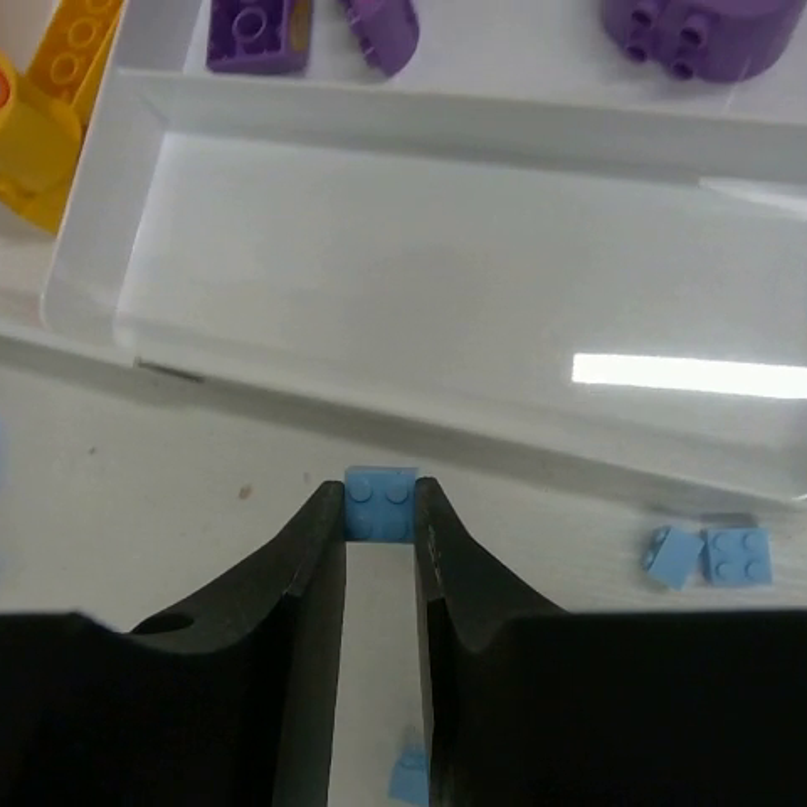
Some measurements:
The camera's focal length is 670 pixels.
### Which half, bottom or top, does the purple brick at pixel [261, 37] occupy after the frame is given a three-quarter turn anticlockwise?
Top.

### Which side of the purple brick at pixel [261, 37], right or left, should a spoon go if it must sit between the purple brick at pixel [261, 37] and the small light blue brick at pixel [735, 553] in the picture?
Right.

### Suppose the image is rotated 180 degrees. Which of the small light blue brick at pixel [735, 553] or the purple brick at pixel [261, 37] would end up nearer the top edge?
The small light blue brick.

